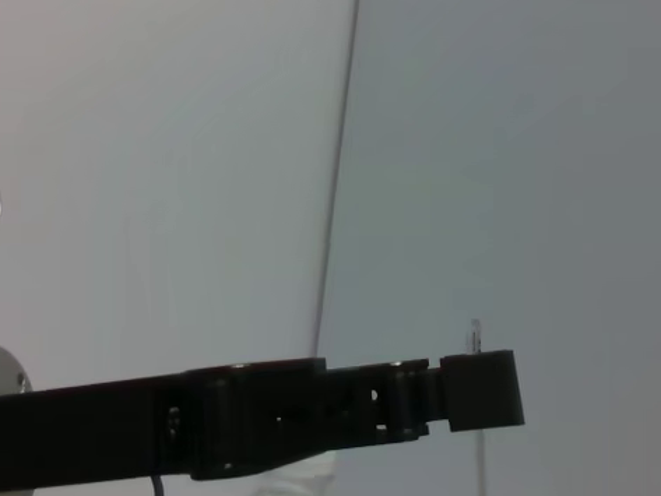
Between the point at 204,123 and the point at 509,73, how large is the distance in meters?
0.29

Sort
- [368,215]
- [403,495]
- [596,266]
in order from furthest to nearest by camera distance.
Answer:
[368,215]
[403,495]
[596,266]

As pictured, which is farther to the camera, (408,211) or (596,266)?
(408,211)

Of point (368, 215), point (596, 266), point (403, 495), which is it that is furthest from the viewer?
point (368, 215)

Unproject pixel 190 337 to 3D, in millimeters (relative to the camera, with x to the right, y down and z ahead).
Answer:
(-130, 83, 791)

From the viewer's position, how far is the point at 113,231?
756 mm

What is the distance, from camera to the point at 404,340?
0.74 m

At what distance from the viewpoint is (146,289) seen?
77.1cm

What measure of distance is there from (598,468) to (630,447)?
2.9cm

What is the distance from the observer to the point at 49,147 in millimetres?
728

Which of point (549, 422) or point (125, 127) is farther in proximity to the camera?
point (125, 127)

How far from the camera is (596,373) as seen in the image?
577 millimetres

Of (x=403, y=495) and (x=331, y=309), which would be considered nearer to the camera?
(x=403, y=495)

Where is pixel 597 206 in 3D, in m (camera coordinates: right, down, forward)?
(0.188, -0.030, 0.599)

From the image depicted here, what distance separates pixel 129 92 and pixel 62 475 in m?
0.59

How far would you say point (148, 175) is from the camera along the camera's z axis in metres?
0.77

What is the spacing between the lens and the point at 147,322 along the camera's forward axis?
2.532 ft

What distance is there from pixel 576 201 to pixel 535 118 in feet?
0.27

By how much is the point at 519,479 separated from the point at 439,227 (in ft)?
0.72

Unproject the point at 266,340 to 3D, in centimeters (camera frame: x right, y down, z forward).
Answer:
(-6.3, 9.0, 82.7)

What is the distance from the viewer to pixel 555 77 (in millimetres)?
650

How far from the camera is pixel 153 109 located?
0.77 meters

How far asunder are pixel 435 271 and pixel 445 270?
12 millimetres
